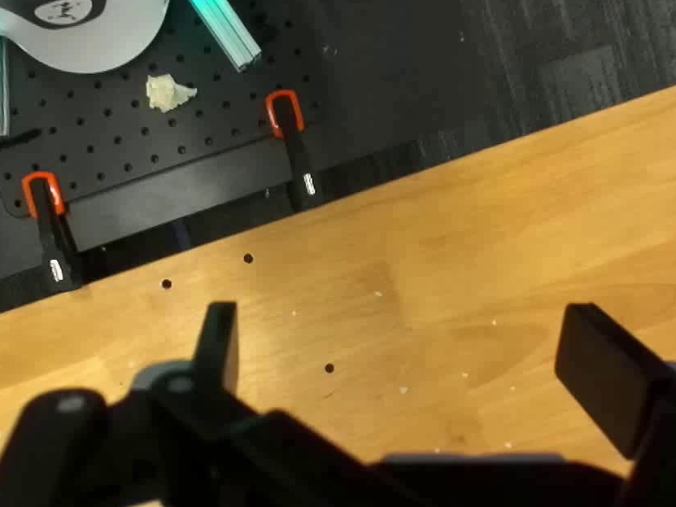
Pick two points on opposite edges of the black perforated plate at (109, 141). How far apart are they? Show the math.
Actual span: about 28.6 cm
Edges: (12, 131), (313, 33)
Span in the image = sqrt((313 - 12)^2 + (131 - 33)^2) = 317 px
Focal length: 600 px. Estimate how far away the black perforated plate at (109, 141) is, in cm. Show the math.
Depth = focal length * actual span / span in the image = 600 * 28.6 / 317 = 54.1 cm
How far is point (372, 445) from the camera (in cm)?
58.8
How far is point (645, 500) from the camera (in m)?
0.076
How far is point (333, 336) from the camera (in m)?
0.579
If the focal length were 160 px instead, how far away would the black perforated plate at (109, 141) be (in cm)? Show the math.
Depth = focal length * actual span / span in the image = 160 * 28.6 / 317 = 14.4 cm
